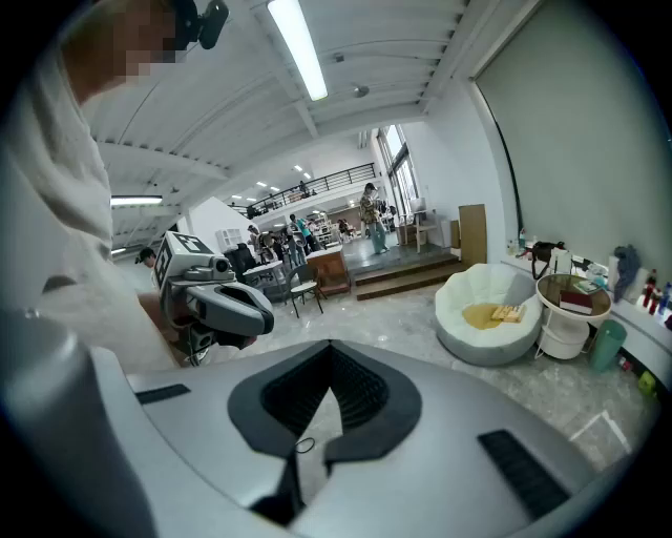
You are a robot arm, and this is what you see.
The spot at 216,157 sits 2.04 m from the camera.
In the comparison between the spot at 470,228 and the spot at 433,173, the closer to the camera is the spot at 470,228.
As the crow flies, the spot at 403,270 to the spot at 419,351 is 1.52 m.
